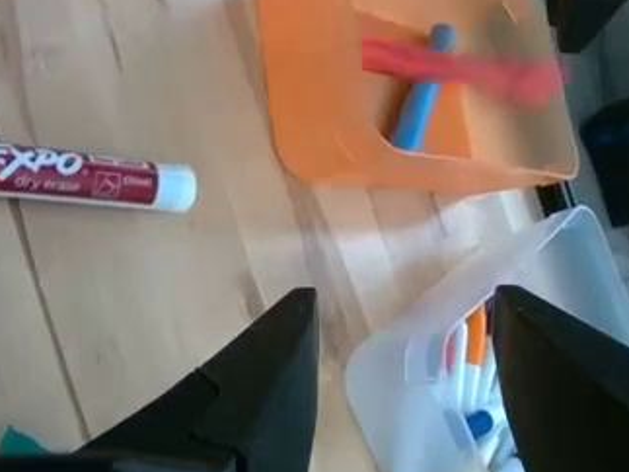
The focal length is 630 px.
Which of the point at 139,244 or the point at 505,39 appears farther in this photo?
the point at 505,39

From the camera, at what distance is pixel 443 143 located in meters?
0.396

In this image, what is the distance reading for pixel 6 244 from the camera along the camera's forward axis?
0.214 meters

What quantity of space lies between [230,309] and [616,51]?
3.189m

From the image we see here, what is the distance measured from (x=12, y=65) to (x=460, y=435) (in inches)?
8.67

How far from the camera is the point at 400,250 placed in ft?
1.132

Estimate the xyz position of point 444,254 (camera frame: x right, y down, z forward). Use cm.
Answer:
(7.8, 1.1, 37.1)

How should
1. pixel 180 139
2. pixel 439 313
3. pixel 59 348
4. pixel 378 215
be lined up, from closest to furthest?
pixel 59 348
pixel 180 139
pixel 439 313
pixel 378 215

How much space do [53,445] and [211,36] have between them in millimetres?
180

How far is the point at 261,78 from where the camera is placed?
12.01 inches

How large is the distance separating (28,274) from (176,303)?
0.179 feet

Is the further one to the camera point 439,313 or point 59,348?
point 439,313

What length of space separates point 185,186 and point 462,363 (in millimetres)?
183

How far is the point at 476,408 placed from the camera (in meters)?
0.339

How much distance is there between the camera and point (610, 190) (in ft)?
8.451

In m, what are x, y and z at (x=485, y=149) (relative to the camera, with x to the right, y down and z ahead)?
(0.117, -0.059, 0.424)

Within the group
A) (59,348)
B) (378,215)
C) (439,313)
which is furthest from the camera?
(378,215)

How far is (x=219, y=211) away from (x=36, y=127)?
7.7cm

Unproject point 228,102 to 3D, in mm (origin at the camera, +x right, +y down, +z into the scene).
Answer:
(-38, -60, 288)

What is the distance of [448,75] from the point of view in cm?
41.3

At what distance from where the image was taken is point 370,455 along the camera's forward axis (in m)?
0.299

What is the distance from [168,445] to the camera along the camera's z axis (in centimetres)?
6.2

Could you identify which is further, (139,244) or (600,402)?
(139,244)
